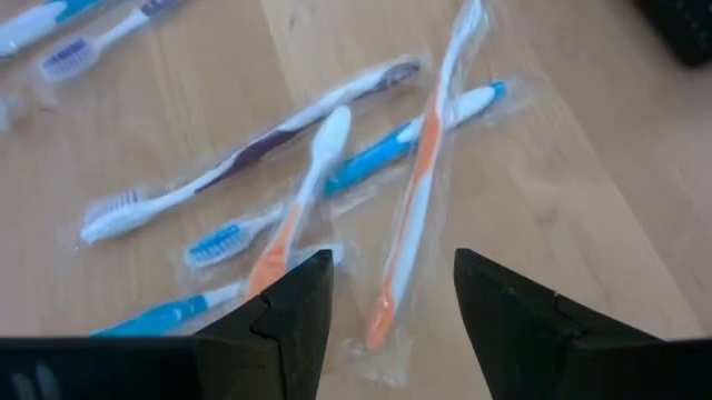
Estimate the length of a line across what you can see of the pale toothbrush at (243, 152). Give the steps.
Physical size ≈ 19.4 cm
Opposite edges: (80, 233), (421, 66)
Size in the image = √((421 - 80)² + (233 - 66)²) = 380 px
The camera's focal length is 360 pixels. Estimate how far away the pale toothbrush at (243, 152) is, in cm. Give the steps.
Depth = focal length × physical size / size in the image = 360 × 19.4 / 380 = 18.4 cm
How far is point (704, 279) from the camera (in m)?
0.160
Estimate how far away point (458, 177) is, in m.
0.181
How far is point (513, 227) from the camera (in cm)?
17.1
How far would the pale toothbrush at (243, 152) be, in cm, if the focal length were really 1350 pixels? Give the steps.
Depth = focal length × physical size / size in the image = 1350 × 19.4 / 380 = 68.9 cm
